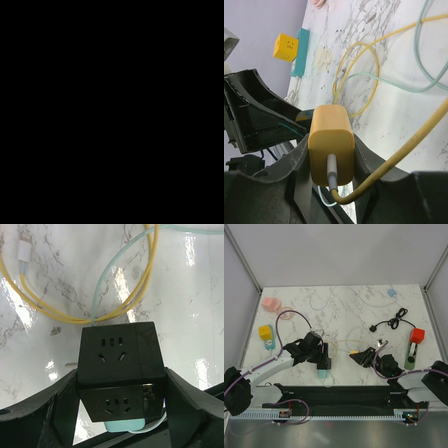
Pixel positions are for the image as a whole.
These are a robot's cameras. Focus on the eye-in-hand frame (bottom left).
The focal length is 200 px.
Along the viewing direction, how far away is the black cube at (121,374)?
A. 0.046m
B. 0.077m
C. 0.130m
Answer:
C
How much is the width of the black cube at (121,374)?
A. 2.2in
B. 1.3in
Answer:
A
